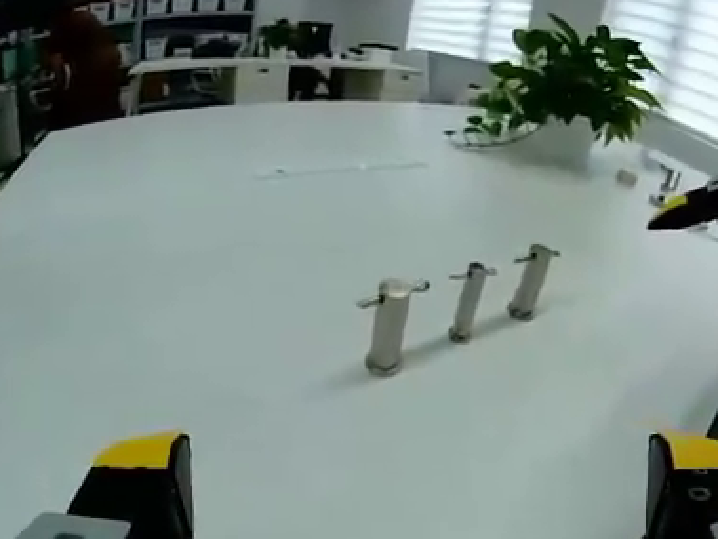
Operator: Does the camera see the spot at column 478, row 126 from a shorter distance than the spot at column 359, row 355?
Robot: no
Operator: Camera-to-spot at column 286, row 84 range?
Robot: It's about 273.3 centimetres away.
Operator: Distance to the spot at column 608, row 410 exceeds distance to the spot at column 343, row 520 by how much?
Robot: 6.4 centimetres behind.
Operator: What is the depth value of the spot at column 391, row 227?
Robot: 45.2 centimetres, roughly.
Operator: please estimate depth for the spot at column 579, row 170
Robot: Estimated at 82.3 centimetres.
